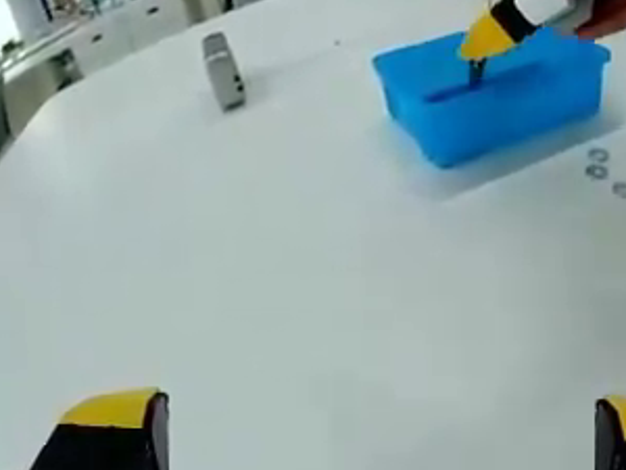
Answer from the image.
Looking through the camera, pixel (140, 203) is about 40.0 cm away.
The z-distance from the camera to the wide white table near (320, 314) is 24.5 cm.
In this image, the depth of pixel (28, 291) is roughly 35.6 cm.
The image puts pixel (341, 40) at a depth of 57.0 cm.
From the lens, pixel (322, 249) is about 28.2 cm away.
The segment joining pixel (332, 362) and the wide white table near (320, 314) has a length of 3.3 cm.
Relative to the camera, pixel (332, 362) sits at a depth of 22.0 cm.
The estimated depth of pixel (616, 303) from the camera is 18.2 cm.
